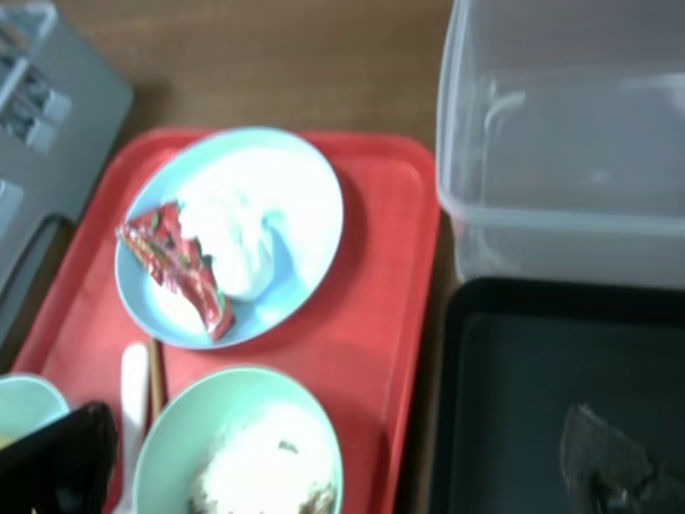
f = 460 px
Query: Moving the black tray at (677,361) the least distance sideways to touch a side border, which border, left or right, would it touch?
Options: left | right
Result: right
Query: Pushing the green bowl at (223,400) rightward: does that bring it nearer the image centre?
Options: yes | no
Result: yes
